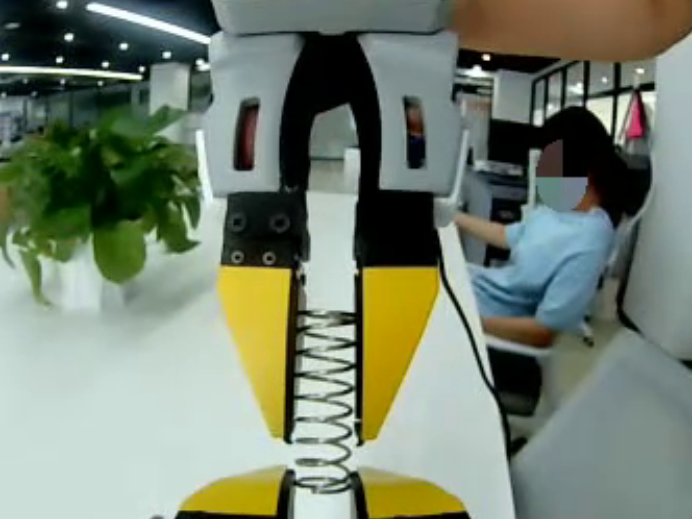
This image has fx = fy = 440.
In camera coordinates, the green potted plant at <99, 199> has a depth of 509 millimetres.
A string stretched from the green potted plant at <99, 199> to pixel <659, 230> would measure 2857 millimetres.
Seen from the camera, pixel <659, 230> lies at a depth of 2236 millimetres.
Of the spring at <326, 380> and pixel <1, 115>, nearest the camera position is the spring at <326, 380>.
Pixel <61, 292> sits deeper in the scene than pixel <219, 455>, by 228 millimetres.
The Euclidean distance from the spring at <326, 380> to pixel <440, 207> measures 59 millimetres.
